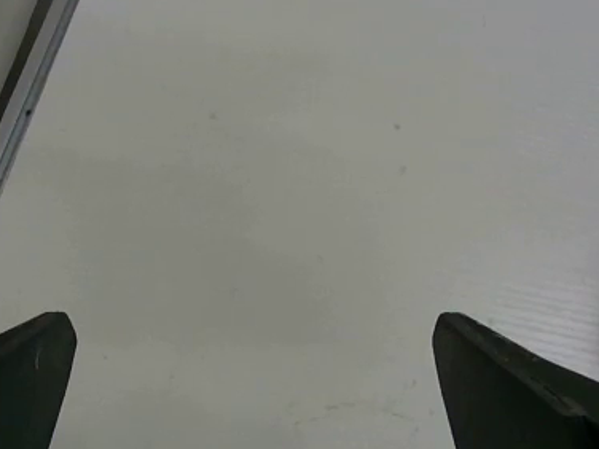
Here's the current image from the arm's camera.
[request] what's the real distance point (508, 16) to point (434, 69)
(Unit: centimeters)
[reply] 5.1
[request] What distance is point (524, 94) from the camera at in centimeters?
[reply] 32.7
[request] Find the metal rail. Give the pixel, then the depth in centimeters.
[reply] (11, 123), 35.5 cm
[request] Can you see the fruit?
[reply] no
